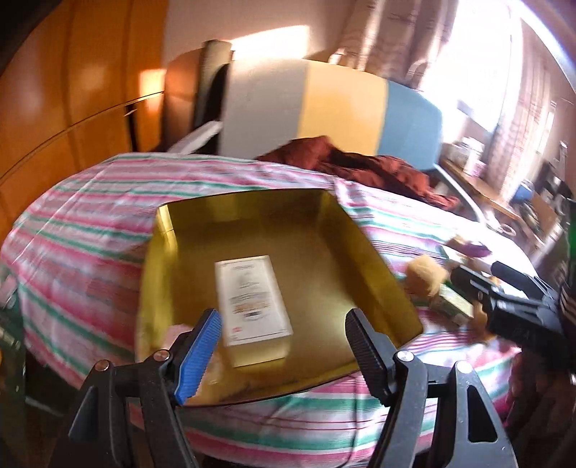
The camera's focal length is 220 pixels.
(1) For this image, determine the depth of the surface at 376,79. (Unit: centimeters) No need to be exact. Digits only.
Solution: 74
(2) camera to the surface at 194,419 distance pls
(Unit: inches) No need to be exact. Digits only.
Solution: 6
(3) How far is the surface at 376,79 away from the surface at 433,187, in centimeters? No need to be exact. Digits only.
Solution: 84
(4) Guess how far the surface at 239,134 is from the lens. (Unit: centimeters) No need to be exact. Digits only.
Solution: 93
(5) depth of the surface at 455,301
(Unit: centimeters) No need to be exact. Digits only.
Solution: 25
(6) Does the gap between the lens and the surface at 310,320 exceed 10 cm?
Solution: Yep.
